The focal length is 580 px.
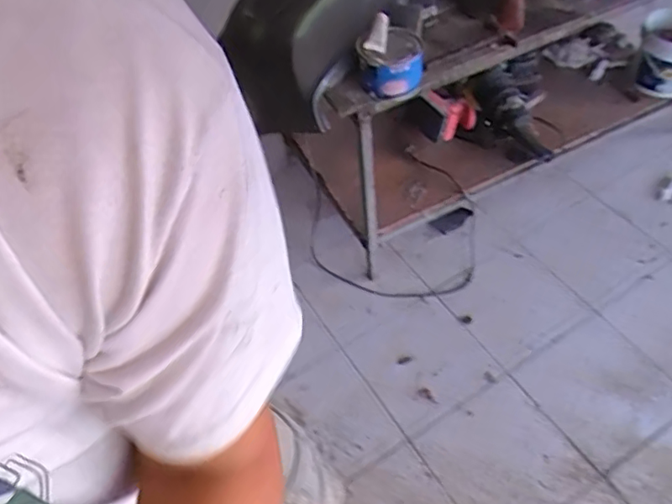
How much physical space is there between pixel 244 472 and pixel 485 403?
3.713ft

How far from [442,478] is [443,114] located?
0.949m

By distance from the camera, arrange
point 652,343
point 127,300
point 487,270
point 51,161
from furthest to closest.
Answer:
point 487,270 > point 652,343 > point 127,300 > point 51,161

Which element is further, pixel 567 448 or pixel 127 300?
pixel 567 448

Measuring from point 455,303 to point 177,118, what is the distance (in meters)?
1.424

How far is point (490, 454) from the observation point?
4.295 ft

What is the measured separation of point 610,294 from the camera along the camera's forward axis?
5.074 ft

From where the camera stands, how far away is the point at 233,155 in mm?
209

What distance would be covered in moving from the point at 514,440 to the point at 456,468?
151mm

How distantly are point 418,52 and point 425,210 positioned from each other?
0.508m

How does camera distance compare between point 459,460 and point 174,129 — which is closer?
point 174,129

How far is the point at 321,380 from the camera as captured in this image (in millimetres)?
1468

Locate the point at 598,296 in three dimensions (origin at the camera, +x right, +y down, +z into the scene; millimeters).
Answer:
(691, 118, 1535)

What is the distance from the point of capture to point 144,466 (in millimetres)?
361

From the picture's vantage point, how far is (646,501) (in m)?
1.223

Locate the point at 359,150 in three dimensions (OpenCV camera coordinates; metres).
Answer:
(0.054, -0.229, 1.320)

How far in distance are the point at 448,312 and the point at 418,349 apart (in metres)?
0.140

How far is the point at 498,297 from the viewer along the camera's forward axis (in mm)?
1549

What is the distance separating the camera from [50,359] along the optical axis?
0.212 metres

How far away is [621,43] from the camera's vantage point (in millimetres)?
1883

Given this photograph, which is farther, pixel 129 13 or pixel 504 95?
pixel 504 95

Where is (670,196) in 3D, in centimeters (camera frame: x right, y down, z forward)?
(96.8, -15.9, 168.7)

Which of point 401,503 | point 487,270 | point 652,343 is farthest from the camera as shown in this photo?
point 487,270
